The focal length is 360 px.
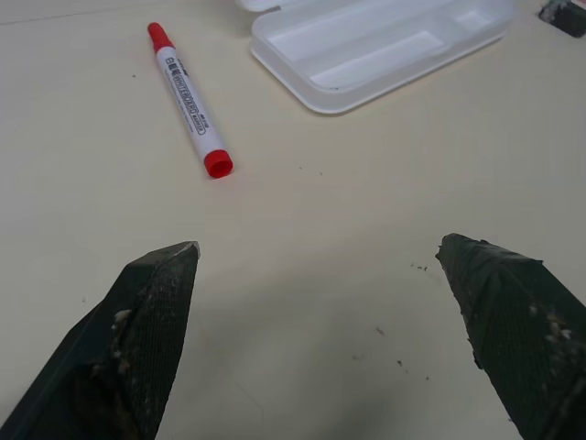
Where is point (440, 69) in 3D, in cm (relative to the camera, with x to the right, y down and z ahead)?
(10.2, -10.5, 24.7)

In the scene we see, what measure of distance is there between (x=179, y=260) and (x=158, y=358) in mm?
23

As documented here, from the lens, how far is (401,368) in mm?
127

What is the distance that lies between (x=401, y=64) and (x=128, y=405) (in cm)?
23.9

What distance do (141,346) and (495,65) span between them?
28.8 cm

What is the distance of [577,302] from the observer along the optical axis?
0.212 feet

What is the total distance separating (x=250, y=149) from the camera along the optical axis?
199 millimetres

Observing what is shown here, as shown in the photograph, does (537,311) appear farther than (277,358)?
No

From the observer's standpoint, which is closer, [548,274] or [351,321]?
[548,274]

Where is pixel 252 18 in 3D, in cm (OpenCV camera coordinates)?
(-3.0, -14.9, 26.3)

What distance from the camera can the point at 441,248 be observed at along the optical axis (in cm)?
10.4

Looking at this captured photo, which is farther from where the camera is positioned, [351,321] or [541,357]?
[351,321]

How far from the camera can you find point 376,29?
0.268m

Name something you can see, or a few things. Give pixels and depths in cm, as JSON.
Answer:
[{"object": "red marker", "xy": [189, 100], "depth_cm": 20.1}]

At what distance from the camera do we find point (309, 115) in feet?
0.709

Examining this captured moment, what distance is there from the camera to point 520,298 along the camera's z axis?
69 millimetres

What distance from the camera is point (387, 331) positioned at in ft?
0.455

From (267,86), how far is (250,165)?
65mm
